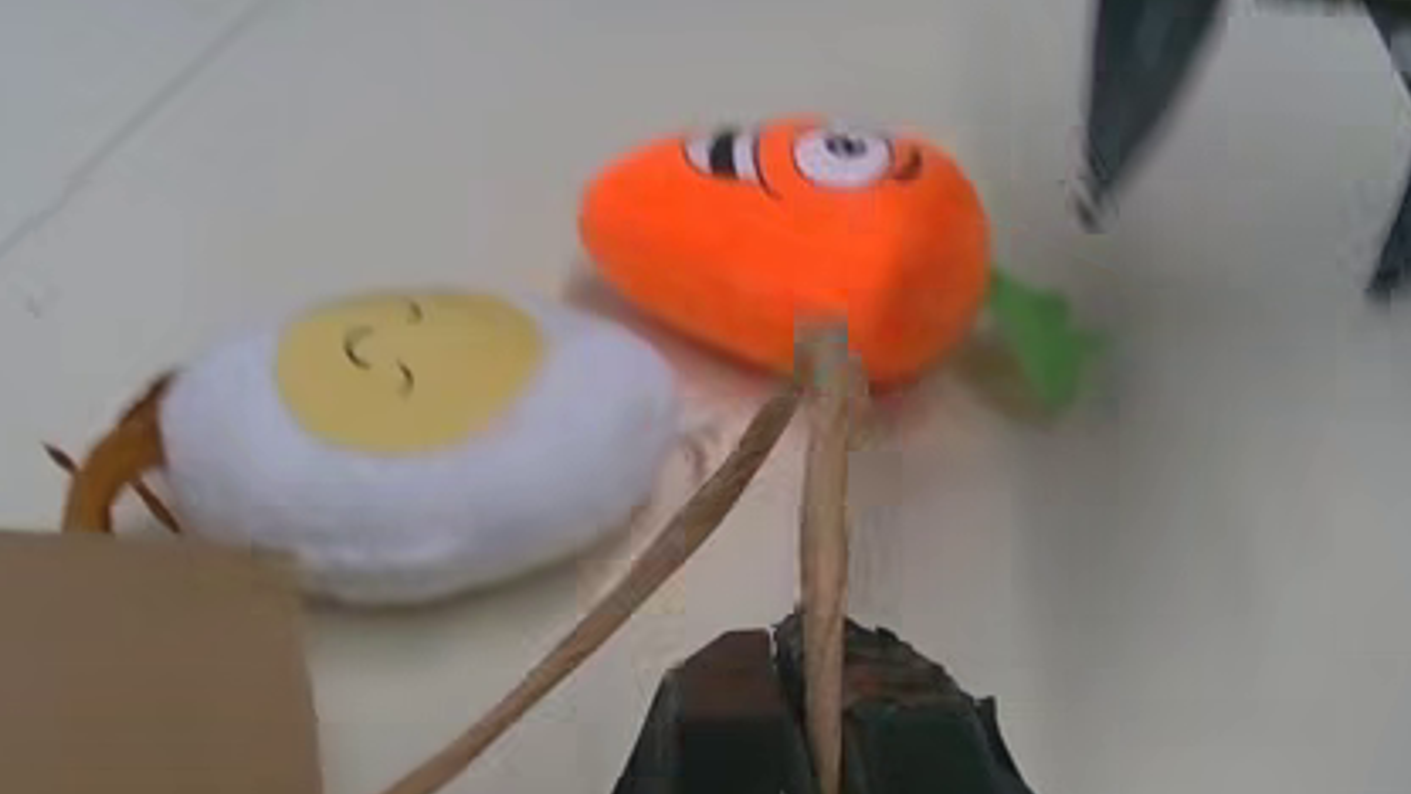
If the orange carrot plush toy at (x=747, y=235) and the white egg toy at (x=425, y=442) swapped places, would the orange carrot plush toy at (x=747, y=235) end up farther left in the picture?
yes
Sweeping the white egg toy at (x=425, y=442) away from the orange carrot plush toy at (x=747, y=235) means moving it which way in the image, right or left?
left
